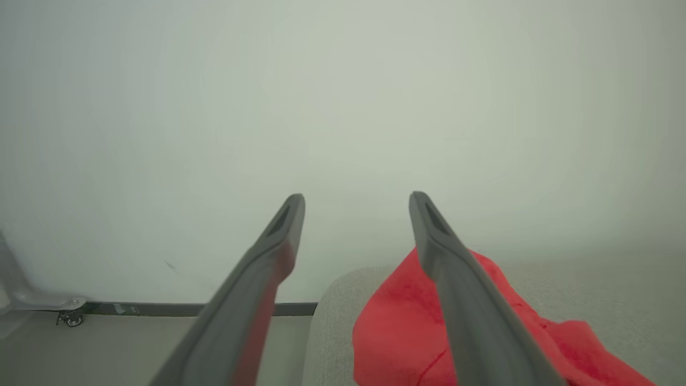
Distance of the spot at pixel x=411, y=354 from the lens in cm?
About 17.2 centimeters.
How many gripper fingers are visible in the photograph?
Two gripper fingers are visible.
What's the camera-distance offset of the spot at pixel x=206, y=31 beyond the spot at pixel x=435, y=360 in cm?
About 35.5 centimeters.
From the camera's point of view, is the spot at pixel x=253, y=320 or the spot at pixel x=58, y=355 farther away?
The spot at pixel x=58, y=355.
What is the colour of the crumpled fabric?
The crumpled fabric is red.
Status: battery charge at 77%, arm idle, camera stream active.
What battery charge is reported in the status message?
77%
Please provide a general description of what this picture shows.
The picture shows a gripper's fingers extending towards a crumpled piece of fabric on a pale surface, with a plain wall behind it.
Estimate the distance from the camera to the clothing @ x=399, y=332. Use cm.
About 19.4 centimeters.
